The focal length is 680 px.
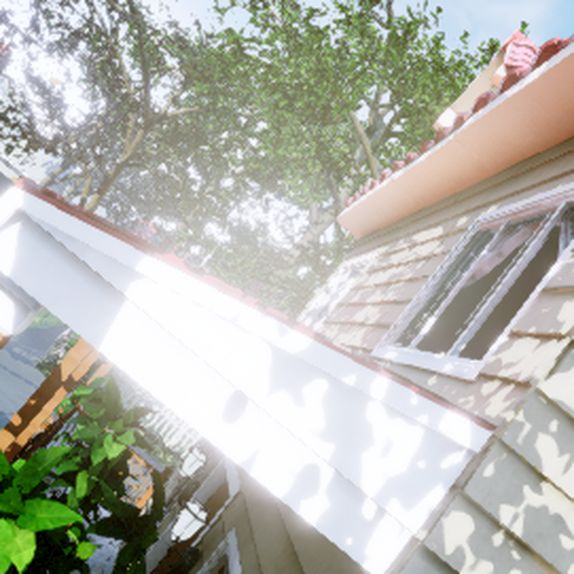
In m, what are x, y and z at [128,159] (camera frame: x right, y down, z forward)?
(-4.73, -3.81, 20.06)

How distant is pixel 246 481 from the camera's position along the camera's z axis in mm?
5697

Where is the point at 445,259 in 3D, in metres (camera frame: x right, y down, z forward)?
(1.23, -0.22, 5.25)

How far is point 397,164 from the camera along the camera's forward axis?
27.0 feet

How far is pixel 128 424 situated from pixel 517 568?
5330mm

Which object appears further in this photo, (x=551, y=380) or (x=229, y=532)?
(x=229, y=532)

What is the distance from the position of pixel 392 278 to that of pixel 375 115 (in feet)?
125

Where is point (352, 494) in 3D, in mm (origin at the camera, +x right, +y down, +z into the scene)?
(253, 793, 2636)

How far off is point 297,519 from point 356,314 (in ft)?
10.0

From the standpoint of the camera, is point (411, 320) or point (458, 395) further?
point (411, 320)

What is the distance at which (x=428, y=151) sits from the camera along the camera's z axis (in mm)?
6793

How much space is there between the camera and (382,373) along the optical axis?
2633 mm

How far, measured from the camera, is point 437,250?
5.71 meters

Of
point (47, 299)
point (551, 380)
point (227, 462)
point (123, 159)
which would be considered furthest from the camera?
point (123, 159)

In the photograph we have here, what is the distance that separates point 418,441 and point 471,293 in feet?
13.1

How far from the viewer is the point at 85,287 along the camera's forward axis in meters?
2.54

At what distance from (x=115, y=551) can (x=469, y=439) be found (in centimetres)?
769

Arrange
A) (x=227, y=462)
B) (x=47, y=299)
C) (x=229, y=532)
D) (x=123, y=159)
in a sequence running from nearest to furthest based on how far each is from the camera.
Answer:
(x=47, y=299) < (x=229, y=532) < (x=227, y=462) < (x=123, y=159)

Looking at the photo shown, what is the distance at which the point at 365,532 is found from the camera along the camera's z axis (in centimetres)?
264

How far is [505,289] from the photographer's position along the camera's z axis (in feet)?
12.8

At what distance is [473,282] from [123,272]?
3.10 m

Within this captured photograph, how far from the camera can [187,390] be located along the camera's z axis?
2573 millimetres

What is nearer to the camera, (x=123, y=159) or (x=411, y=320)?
(x=411, y=320)
